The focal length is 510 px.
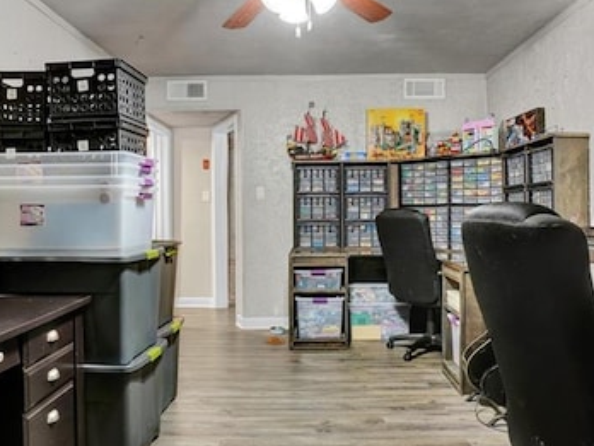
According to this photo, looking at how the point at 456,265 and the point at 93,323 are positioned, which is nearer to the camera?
the point at 93,323

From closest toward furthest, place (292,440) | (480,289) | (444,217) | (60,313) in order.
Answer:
(480,289), (60,313), (292,440), (444,217)

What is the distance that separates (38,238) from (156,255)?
0.51m

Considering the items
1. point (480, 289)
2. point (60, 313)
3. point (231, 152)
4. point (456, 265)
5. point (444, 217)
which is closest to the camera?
point (480, 289)

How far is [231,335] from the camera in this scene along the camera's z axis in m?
4.78

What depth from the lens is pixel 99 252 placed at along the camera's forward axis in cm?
220

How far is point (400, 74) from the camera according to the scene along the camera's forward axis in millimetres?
5020

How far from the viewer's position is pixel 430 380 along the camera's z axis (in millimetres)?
3477

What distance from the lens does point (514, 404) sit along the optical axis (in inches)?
45.7

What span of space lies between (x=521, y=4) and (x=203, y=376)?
3294 mm

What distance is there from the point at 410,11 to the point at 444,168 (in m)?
1.62

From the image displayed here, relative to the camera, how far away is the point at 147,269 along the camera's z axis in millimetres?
2379

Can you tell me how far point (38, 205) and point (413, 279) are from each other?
266 centimetres

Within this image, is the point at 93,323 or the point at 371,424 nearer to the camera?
the point at 93,323

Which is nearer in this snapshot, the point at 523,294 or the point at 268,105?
the point at 523,294

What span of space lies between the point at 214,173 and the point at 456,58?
2871mm

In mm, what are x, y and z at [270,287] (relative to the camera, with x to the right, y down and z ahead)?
(-267, 644, 5106)

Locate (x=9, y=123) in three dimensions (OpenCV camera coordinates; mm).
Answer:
(-1359, -468, 2400)

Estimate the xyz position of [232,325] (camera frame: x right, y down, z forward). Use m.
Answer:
(-0.65, 1.04, 5.20)

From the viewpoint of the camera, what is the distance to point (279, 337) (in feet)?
15.2

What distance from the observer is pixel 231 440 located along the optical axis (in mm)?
2576

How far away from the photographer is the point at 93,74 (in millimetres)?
2353

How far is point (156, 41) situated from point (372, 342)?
3.07 m
